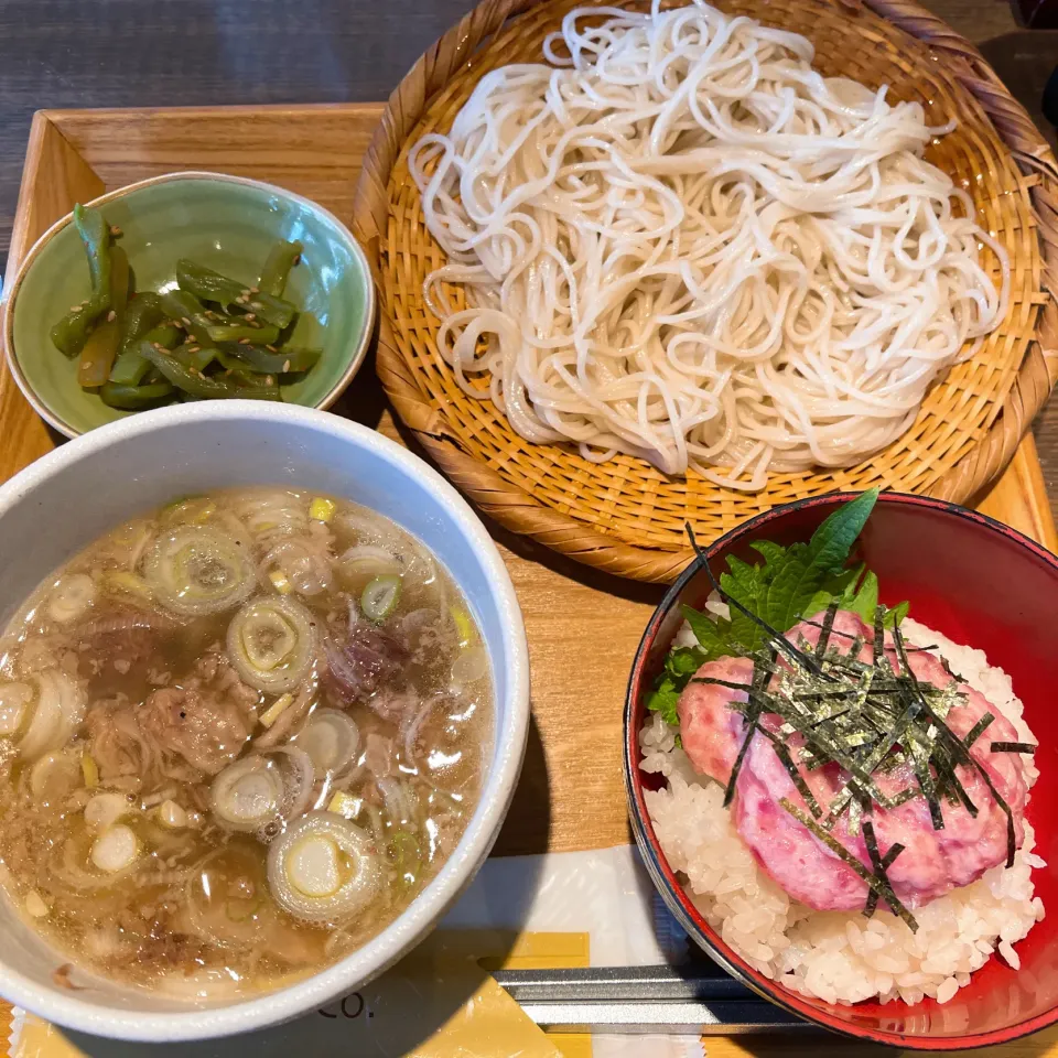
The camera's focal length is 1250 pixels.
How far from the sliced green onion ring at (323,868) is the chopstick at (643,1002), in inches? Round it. Just about 4 inches.
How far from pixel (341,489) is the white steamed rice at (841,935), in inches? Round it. Just about 8 inches.
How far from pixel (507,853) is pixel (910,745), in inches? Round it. Just about 5 inches.
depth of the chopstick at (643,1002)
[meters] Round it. 0.37 meters, roughly.
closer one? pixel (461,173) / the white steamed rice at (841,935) The white steamed rice at (841,935) is closest.
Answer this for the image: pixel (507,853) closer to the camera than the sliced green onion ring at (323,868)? nope
